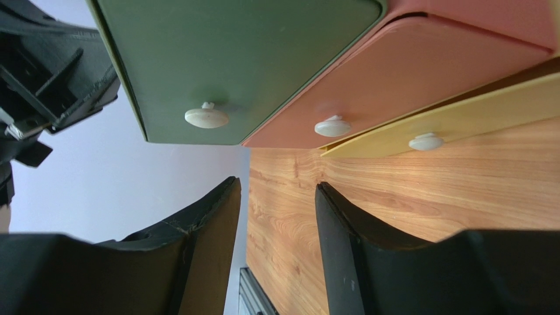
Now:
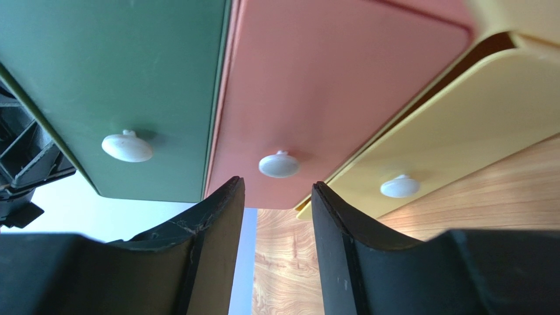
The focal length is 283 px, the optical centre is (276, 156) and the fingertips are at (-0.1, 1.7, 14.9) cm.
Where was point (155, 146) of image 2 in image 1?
[229, 113]
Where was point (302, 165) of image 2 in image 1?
[353, 127]
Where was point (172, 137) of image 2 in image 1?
[244, 106]
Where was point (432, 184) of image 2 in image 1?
[449, 138]
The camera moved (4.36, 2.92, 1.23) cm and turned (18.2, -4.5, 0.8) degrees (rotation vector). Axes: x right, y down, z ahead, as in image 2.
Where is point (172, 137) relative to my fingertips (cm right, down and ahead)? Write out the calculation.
Match in image 1: (244, 106)
Lens distortion: small
Without the rotation = (244, 106) rotated by (-18.2, 4.5, -0.8) degrees = (267, 197)
Disparity in x = 267 − 172 = 95 px
Pixels from centre = 267 − 276 = -9 px
Depth = (focal length × move right − pixels from centre × move ahead) / disparity = (283 × 4.36 − (-9) × 1.23) / 95 = (1233.88 − (-11.07)) / 95 = 1244.95 / 95 = 13.1 cm
Right of the camera = (x − centre x) × depth / focal length = (172 − 276) × 13.1 / 283 = -4.8 cm
Down from the camera = (y − centre y) × depth / focal length = (137 − 156) × 13.1 / 283 = -0.9 cm
Offset = (right, down, depth) − fingertips = (-4.8, -0.9, 13.1) − (-0.1, 1.7, 14.9) = (-4.7, -2.6, -1.8) cm
If I closed now, would that point be between the fingertips? no
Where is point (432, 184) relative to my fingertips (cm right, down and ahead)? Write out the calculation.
Match in image 1: (449, 138)
Lens distortion: small
Without the rotation = (449, 138) rotated by (-18.2, 4.5, -0.8) degrees = (488, 228)
Disparity in x = 488 − 432 = 56 px
Pixels from centre = 488 − 276 = 212 px
Depth = (focal length × move right − pixels from centre × move ahead) / disparity = (283 × 4.36 − 212 × 1.23) / 56 = (1233.88 − 260.76) / 56 = 973.12 / 56 = 17.4 cm
Right of the camera = (x − centre x) × depth / focal length = (432 − 276) × 17.4 / 283 = 9.6 cm
Down from the camera = (y − centre y) × depth / focal length = (184 − 156) × 17.4 / 283 = 1.7 cm
Offset = (right, down, depth) − fingertips = (9.6, 1.7, 17.4) − (-0.1, 1.7, 14.9) = (9.7, 0.0, 2.5) cm
If I closed now, would that point be between the fingertips? no
